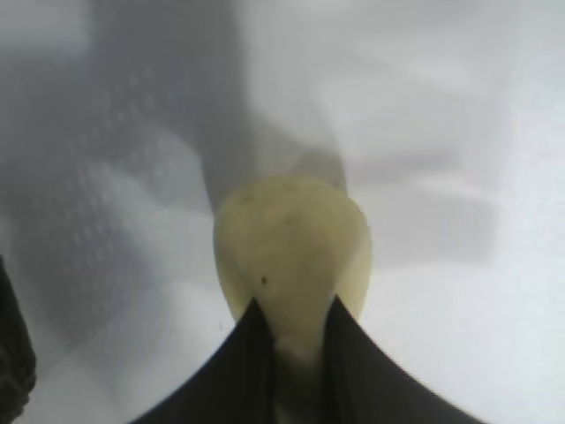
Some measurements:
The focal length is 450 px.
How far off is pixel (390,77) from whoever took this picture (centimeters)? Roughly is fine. ~14 cm
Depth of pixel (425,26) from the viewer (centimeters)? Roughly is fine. ~13 cm
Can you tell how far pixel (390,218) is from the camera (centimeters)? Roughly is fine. ~15 cm
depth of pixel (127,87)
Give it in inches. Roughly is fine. ~6 in
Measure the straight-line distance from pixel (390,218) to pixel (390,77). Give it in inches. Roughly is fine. ~2 in
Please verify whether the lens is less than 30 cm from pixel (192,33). yes
